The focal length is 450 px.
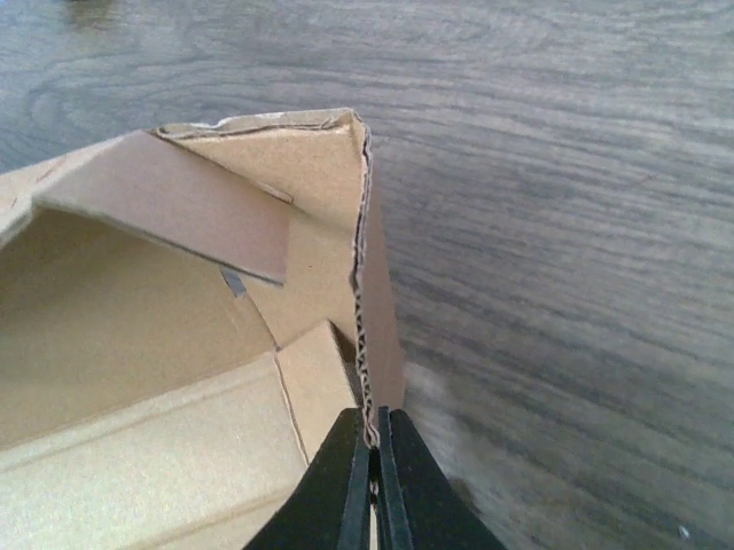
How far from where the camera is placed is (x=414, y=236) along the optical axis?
7.29 inches

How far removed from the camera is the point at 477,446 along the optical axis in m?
0.144

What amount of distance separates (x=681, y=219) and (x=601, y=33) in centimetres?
9.9

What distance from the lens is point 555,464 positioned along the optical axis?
0.135m

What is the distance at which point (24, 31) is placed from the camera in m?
0.433

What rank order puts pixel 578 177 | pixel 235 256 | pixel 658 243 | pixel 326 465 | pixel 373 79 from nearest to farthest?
pixel 326 465 → pixel 235 256 → pixel 658 243 → pixel 578 177 → pixel 373 79

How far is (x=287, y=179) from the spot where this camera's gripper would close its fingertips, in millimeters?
61

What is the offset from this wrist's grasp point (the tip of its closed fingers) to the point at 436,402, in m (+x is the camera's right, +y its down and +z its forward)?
(0.023, 0.010, 0.059)

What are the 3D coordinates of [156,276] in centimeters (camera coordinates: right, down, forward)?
(-6.1, 0.1, 13.1)

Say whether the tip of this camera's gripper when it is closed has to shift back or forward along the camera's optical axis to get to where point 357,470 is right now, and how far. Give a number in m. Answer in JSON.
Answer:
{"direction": "back", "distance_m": 0.026}

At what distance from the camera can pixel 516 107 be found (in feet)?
0.641

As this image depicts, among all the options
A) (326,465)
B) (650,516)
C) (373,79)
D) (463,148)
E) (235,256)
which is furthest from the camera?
(373,79)

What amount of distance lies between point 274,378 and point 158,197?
9.1cm

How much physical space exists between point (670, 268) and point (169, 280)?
0.525 ft

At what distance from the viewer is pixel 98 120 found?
0.314 metres

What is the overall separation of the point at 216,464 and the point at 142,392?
40mm

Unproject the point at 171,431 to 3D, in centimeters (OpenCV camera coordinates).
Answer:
(-7.1, 5.8, 16.4)

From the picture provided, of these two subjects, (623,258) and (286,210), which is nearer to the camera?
(286,210)

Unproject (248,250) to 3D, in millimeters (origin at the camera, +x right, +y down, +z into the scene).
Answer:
(-26, -5, 100)

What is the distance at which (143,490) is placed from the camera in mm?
159

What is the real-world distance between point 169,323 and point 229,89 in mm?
183

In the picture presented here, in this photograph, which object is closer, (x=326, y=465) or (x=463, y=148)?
(x=326, y=465)

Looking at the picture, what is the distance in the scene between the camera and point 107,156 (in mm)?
88

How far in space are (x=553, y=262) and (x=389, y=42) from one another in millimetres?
157

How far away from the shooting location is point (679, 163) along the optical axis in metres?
0.160

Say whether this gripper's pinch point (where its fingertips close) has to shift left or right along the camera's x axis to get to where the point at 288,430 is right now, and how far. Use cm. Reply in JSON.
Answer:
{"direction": "left", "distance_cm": 2.8}
